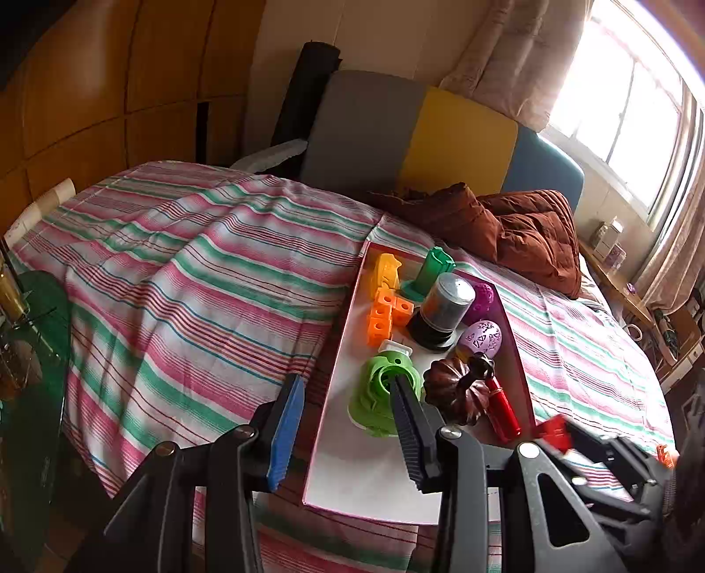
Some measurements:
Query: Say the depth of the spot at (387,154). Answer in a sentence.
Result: The depth is 86.8 cm.
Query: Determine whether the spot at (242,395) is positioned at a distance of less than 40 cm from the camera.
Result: yes
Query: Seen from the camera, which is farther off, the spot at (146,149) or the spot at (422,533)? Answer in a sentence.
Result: The farther one is the spot at (146,149).
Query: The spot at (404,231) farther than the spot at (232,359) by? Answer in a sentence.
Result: It's 23.1 cm farther away.
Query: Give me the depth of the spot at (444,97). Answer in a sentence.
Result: The depth is 72.1 cm.
